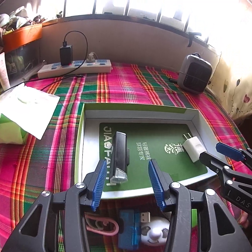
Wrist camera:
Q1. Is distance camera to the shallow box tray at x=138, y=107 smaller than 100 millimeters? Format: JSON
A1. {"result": false}

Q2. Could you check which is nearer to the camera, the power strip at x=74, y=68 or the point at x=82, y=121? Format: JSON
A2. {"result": "point at x=82, y=121"}

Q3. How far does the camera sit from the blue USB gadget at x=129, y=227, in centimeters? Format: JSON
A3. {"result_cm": 9.4}

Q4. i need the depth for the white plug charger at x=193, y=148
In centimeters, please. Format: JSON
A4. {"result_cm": 18.3}

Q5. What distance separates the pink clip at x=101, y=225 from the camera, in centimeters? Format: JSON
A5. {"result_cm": 9.5}

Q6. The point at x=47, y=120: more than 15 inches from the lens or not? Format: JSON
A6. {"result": false}

